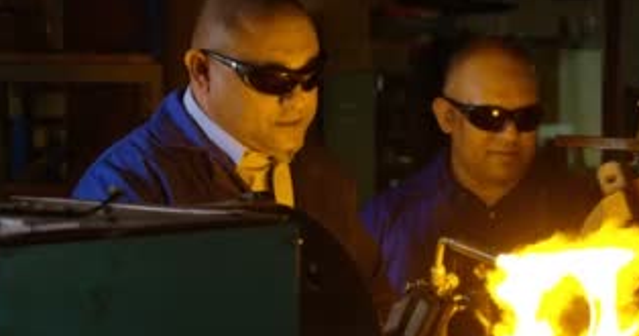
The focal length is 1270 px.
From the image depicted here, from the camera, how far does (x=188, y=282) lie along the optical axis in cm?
107

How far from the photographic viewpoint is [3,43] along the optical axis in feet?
10.8

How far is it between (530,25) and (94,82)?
22.2 ft

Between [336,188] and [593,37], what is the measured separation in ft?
24.4

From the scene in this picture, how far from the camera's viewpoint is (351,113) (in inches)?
211

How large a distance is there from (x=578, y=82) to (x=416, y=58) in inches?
104

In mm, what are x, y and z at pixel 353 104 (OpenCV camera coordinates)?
(142, -265, 5339)

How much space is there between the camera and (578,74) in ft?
26.0

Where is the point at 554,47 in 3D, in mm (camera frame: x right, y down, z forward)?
(1443, -737, 7746)

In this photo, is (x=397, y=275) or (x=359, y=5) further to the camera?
(x=359, y=5)

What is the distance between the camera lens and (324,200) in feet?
8.12

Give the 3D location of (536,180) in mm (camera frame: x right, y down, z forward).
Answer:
(474, 26, 2753)

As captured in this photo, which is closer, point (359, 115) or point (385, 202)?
point (385, 202)

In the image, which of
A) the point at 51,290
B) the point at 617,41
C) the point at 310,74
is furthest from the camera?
the point at 617,41

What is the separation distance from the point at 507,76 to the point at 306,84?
69 cm

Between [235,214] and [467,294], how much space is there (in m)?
0.54

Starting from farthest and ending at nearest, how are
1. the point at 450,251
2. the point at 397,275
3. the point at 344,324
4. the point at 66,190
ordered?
the point at 66,190
the point at 397,275
the point at 450,251
the point at 344,324

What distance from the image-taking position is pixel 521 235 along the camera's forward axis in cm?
265

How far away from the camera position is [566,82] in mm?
7817

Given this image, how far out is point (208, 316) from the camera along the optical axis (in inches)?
42.6

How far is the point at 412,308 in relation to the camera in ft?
4.97

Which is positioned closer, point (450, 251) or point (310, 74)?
point (450, 251)

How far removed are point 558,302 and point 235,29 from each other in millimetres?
853
